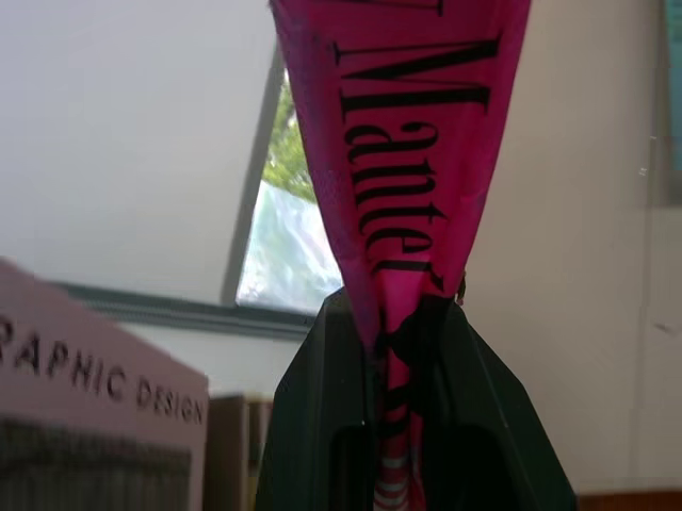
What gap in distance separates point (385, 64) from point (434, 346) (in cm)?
4.2

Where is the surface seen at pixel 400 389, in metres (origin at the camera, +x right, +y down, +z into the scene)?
(0.010, 0.021, 0.067)

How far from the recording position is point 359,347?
6.7 cm

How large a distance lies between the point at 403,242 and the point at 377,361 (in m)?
0.02

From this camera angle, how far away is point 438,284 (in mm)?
63

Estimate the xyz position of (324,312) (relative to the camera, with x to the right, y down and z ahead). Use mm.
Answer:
(-3, 10, 75)

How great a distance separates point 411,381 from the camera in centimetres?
6.7

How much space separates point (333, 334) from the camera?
69 millimetres

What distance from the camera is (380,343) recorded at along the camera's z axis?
66mm

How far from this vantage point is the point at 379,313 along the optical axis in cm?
6.4

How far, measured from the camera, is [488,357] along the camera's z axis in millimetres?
68

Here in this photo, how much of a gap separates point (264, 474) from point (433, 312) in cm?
3.3

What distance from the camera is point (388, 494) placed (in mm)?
76

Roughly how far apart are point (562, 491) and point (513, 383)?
1.5 cm

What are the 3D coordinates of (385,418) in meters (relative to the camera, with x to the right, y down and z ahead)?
(0.007, 0.027, 0.069)

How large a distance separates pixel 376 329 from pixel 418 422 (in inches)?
0.71

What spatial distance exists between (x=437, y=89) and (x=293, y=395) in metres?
0.05

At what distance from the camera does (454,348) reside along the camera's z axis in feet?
0.22
